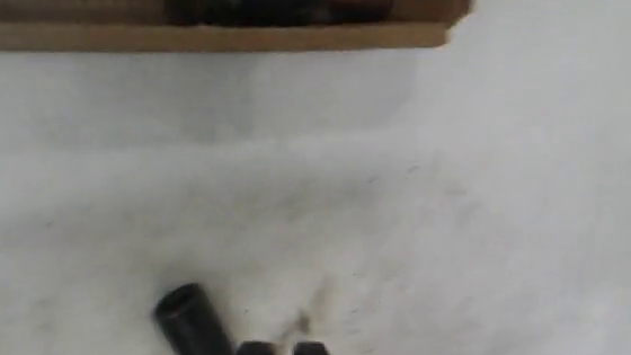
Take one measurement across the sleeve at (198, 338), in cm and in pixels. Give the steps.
True size ≈ 1.8 cm
Edges: (175, 352), (221, 325)
Size in pixels = √((221 − 175)² + (352 − 325)²) = 53 px
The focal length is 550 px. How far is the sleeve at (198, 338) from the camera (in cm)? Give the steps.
Distance from the camera = focal length × true size / size in pixels = 550 × 1.8 / 53 = 18.7 cm
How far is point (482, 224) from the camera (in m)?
0.25
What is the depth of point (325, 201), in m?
0.22
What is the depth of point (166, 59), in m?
0.18
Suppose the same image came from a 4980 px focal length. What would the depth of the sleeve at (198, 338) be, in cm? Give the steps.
Distance from the camera = focal length × true size / size in pixels = 4980 × 1.8 / 53 = 169.1 cm
